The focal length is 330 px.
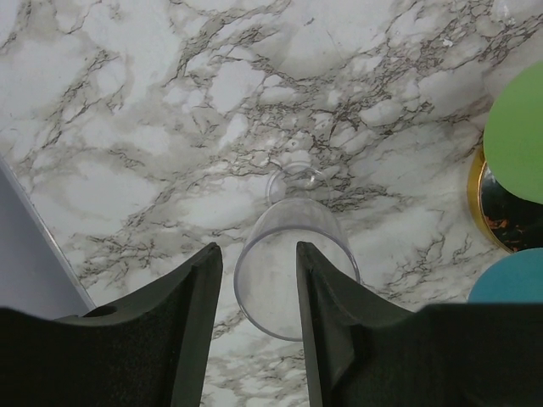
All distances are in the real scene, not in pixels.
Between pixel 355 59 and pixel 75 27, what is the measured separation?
10.87 inches

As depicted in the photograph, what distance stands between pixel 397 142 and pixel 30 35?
0.383m

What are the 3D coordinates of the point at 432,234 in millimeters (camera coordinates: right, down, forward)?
(163, 27, 341)

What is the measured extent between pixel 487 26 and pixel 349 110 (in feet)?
0.458

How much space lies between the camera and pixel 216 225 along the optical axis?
1.177 feet

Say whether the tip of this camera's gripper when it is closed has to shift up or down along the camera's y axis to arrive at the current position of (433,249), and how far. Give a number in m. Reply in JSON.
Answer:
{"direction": "down", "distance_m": 0.025}

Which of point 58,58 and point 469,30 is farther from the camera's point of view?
point 58,58

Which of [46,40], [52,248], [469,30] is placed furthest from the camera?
[52,248]

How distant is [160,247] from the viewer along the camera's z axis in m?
0.370

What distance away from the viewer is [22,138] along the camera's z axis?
1.169ft

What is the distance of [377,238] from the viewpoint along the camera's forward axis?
34.7 cm

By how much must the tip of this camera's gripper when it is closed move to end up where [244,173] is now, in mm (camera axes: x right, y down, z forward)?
(-24, -54, 195)

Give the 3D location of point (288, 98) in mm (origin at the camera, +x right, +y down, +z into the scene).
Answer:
(14, -106, 324)

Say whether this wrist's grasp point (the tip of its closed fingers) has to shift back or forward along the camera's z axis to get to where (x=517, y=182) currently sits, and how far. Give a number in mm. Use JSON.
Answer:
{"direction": "forward", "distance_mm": 29}

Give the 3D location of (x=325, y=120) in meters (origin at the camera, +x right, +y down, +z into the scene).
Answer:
(0.050, -0.085, 0.326)

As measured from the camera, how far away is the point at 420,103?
315 mm

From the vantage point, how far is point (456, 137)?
0.319m

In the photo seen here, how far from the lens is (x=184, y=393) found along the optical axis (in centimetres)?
8.5

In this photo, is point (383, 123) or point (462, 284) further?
point (462, 284)

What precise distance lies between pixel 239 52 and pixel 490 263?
332 millimetres

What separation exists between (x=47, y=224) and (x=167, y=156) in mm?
167

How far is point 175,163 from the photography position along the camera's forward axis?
0.348 meters

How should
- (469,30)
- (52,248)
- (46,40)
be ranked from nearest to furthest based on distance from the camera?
1. (469,30)
2. (46,40)
3. (52,248)

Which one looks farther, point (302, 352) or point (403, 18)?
point (302, 352)

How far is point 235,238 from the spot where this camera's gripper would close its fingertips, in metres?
0.214

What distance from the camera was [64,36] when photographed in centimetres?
32.9

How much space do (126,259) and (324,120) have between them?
0.870ft
